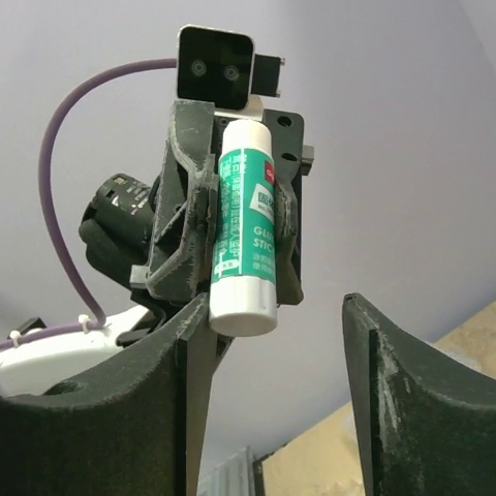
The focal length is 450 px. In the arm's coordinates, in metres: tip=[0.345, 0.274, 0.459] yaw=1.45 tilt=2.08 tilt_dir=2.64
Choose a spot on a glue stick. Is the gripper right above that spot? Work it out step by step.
Glue stick: pixel (245, 271)
Spot straight below the gripper: (279, 333)
Error right in the picture ≈ 0.006 m (measured in the arm's xy plane; from this camera angle, the point appears left of the landing spot)
Error up in the picture ≈ -0.017 m (measured in the arm's xy plane; from this camera angle, the point appears above the landing spot)
Picture right, in the arm's axes = (cos(yaw), sin(yaw)) = (cos(1.45), sin(1.45)) = (0.121, 0.993)
Picture up, in the arm's axes = (-sin(yaw), cos(yaw)) = (-0.993, 0.121)
Move = error right × picture right + error up × picture up = 0.006 × (0.121, 0.993) + (-0.017) × (-0.993, 0.121) = (0.018, 0.004) m
Goal = tip + move = (0.345, 0.274) + (0.018, 0.004) = (0.363, 0.278) m
Distance to move = √(0.018² + 0.004²) = 0.018 m
Lined up (within 0.02 m)? 0.018 < 0.02, so yes
